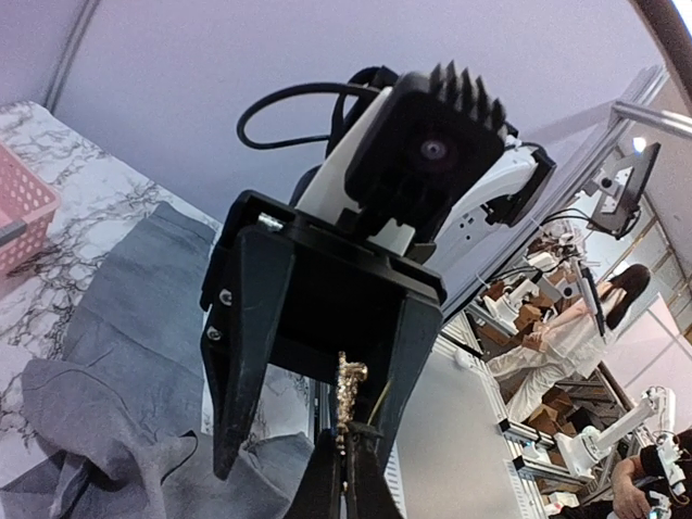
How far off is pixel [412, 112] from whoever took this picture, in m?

around 0.099 m

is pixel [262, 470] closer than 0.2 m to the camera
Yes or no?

no

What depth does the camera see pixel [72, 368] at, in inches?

around 8.0 in

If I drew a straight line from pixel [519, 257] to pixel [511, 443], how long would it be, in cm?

around 44.1 cm

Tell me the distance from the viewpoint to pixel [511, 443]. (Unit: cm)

around 74.6 cm

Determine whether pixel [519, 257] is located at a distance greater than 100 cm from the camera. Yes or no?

no

